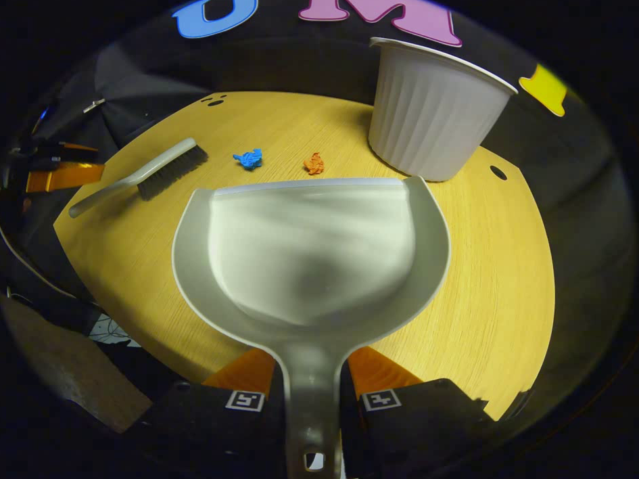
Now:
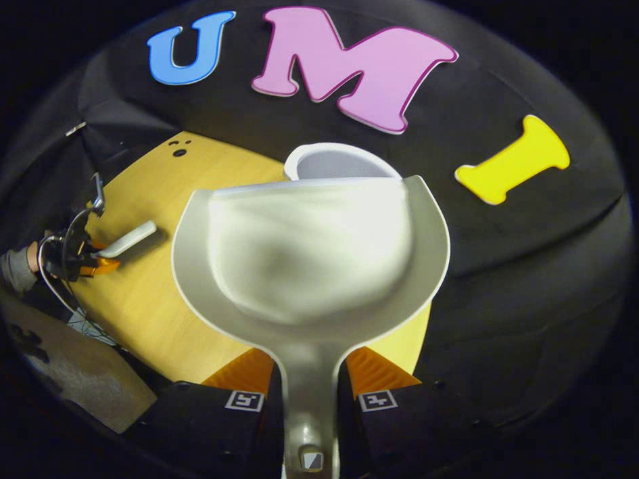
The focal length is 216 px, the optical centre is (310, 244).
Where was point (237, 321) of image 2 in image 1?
moved
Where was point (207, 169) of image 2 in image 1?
[254, 101]
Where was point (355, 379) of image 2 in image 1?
on the gripper
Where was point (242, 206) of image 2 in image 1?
moved
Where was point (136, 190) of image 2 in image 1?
[172, 129]
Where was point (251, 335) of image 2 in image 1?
moved
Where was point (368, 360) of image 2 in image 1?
on the gripper
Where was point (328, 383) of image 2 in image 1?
on the gripper
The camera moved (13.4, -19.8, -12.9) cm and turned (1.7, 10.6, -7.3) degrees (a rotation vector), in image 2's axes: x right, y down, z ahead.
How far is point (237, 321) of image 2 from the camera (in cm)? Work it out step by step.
Match in image 1: it moved, so can't triangulate
Estimated depth ≈ 13.7 cm
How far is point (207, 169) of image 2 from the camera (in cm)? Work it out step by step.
Match in image 1: (254, 101)
Lens distortion: too large to triangulate
Estimated depth ≈ 57.2 cm
